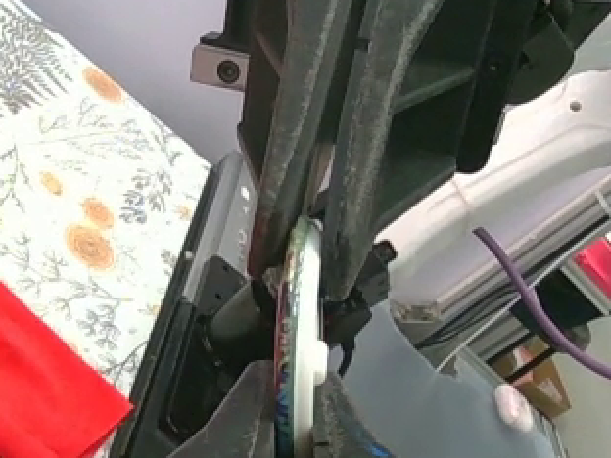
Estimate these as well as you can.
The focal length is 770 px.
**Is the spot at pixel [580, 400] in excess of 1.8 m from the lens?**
Yes

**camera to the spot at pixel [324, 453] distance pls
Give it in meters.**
0.099

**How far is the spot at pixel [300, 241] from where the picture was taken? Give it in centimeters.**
12.4

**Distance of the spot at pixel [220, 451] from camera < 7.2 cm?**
No

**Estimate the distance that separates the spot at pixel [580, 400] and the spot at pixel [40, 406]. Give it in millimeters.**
2710

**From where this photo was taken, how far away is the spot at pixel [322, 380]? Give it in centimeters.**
11.3

